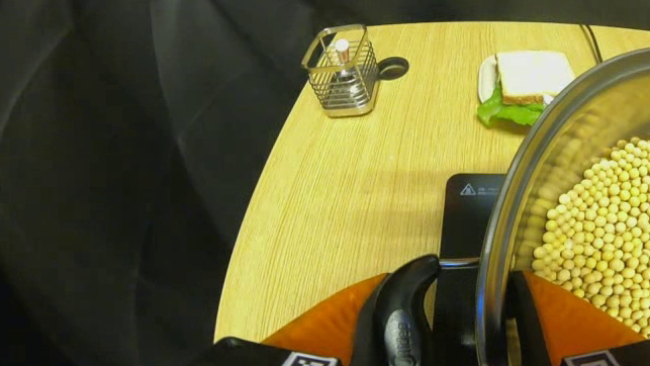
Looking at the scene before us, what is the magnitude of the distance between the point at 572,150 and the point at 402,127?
304 mm

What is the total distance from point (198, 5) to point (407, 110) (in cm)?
59.4

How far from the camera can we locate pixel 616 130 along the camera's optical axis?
0.132 meters

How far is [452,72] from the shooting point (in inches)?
17.37

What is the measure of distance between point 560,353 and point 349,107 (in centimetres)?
44.4

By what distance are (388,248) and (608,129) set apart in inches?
10.64

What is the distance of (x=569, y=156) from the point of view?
141 mm

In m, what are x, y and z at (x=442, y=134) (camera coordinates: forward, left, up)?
(0.403, -0.155, 0.072)

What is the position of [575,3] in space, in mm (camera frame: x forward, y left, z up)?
(349, -413, 355)

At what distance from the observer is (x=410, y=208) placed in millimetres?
371

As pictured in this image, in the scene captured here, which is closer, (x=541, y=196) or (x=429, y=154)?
(x=541, y=196)

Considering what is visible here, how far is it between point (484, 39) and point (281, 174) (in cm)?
42.2

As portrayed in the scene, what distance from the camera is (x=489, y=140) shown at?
37.0 centimetres

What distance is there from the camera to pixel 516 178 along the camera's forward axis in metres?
0.107

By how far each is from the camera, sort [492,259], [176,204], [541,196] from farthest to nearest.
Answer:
[176,204], [541,196], [492,259]

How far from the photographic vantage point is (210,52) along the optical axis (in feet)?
2.311

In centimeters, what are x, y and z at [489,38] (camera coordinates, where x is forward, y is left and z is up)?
(44.8, -27.0, 28.2)

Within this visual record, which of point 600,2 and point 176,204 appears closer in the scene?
point 600,2

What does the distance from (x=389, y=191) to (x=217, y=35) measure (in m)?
0.621

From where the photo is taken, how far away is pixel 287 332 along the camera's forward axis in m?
0.104

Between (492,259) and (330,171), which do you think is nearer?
(492,259)

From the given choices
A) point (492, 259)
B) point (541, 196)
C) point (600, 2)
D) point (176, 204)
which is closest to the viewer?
point (492, 259)

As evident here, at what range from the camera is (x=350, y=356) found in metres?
0.089
